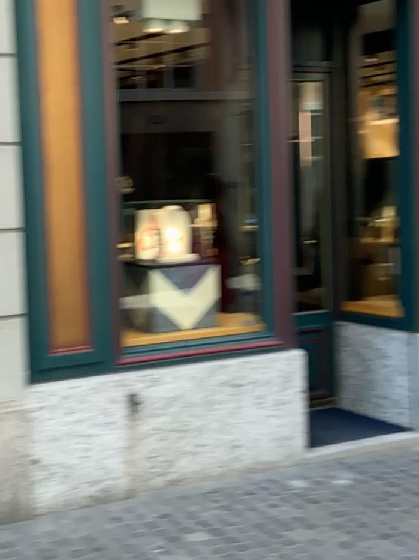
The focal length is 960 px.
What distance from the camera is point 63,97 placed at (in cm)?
457

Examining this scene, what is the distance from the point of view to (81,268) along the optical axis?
4680 millimetres

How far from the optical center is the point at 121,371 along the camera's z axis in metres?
4.87

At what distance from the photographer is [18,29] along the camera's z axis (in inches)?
174

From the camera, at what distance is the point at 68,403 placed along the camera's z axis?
15.4ft

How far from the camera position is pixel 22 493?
456 cm

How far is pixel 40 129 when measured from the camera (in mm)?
4528

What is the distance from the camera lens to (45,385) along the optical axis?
4624 millimetres
